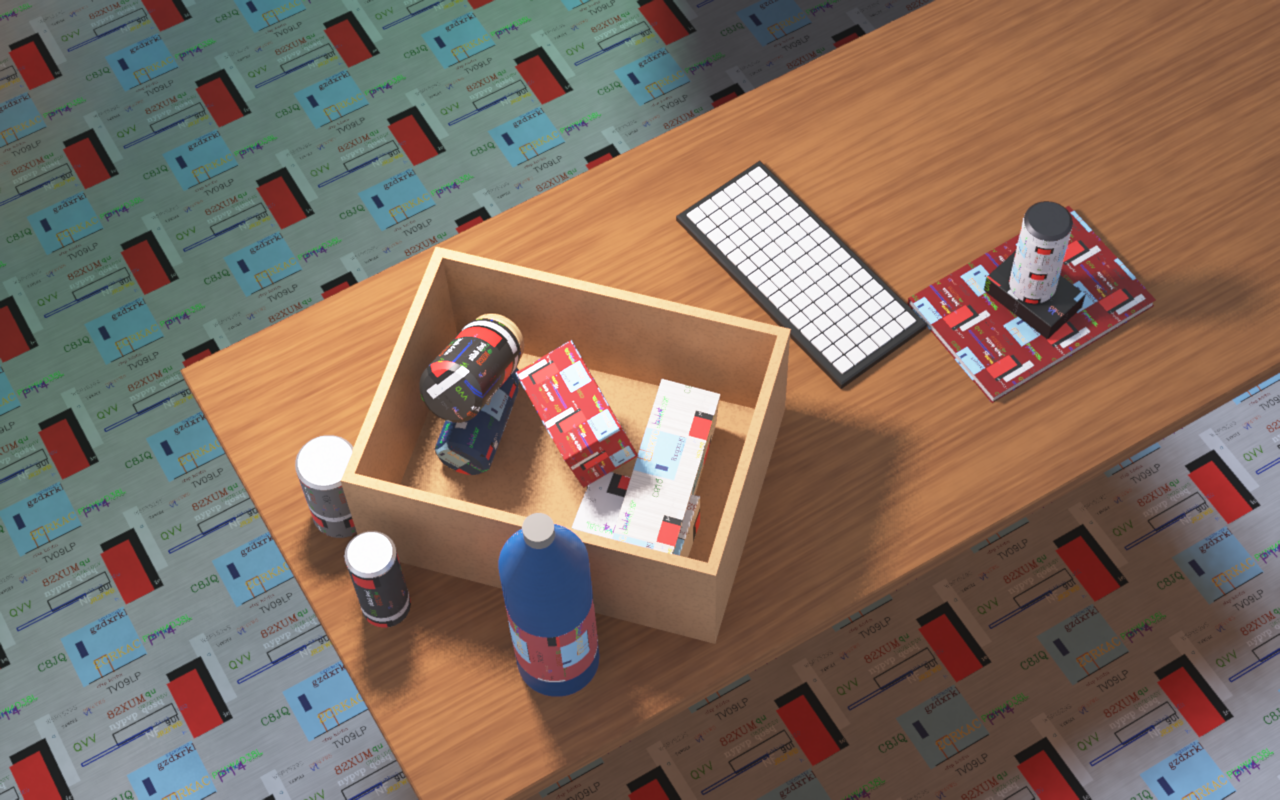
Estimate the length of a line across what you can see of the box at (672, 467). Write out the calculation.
Physical size ≈ 7.0 cm
Endpoints: (637, 457), (699, 476)
Size in pixels = √((699 - 637)² + (476 - 457)²) = 65 px
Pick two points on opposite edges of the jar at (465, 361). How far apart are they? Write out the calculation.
Physical size ≈ 6.9 cm
Endpoints: (448, 345), (496, 389)
Size in pixels = √((496 - 448)² + (389 - 345)²) = 65 px
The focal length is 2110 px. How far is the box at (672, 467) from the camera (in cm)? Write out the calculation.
Distance from the camera = focal length · physical size / size in pixels = 2110 · 7.0 / 65 = 227.2 cm
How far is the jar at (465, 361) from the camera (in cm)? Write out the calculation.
Distance from the camera = focal length · physical size / size in pixels = 2110 · 6.9 / 65 = 224.0 cm
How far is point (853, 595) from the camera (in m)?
2.271
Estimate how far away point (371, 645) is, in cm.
225.7
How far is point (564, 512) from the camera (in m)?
2.327
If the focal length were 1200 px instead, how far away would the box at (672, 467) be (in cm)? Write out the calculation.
Distance from the camera = focal length · physical size / size in pixels = 1200 · 7.0 / 65 = 129.2 cm
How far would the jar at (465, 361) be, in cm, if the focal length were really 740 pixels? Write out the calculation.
Distance from the camera = focal length · physical size / size in pixels = 740 · 6.9 / 65 = 78.6 cm
